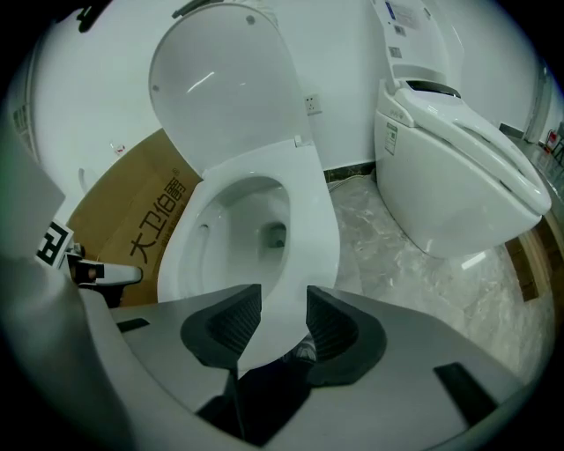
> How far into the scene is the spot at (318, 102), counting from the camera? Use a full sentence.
The photo places the spot at (318, 102) at a depth of 0.434 m.
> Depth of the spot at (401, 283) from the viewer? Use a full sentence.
Judging by eye, the spot at (401, 283) is 0.368 m from the camera.
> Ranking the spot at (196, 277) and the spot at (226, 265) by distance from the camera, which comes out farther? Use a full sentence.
Between the spot at (196, 277) and the spot at (226, 265), the object deeper in the scene is the spot at (226, 265).
